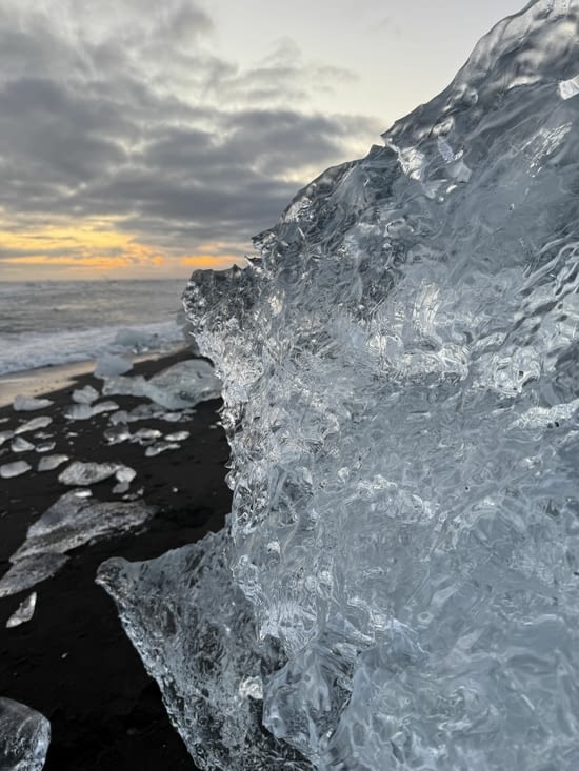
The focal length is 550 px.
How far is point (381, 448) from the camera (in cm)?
156.3
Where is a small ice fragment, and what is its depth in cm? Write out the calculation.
Location: (184, 384)
Endpoints: (145, 392), (217, 378)
Size in the image = sqrt((217 - 145)**2 + (392 - 378)**2) = 73 px
Real size ~ 60.9 cm
Depth = focal length * real size / size in the image = 550 * 60.9 / 73 = 458.8 cm
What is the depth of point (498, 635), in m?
1.313
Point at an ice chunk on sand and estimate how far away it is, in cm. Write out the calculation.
Location: (80, 524)
Endpoints: (11, 558), (151, 506)
Size in the image = sqrt((151 - 11)**2 + (558 - 506)**2) = 149 px
Real size ~ 72.5 cm
Depth = focal length * real size / size in the image = 550 * 72.5 / 149 = 267.6 cm
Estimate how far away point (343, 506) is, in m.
1.579
